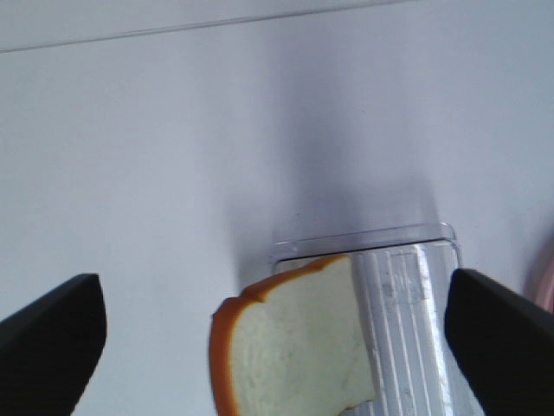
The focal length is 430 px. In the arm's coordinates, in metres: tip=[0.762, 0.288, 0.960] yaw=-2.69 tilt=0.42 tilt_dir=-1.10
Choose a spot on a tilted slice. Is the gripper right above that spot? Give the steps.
Tilted slice: at (299, 347)
Where the gripper would land: (271, 242)
Error right in the image: about 0.019 m
Error up in the image: about -0.062 m
Image right, in the arm's axes = (cos(yaw), sin(yaw)) = (cos(-2.69), sin(-2.69)) = (-0.900, -0.436)
Image up, in the arm's axes = (-sin(yaw), cos(yaw)) = (0.436, -0.900)
Move = error right * image right + error up * image up = 0.019 * (-0.900, -0.436) + (-0.062) * (0.436, -0.900) = (-0.044, 0.048) m
New position = tip + move = (0.762, 0.288) + (-0.044, 0.048) = (0.718, 0.336) m
Length of the move = sqrt((-0.044)^2 + 0.048^2) = 0.065 m
Lined up (within 0.02 m)? 0.065 >= 0.02, so no
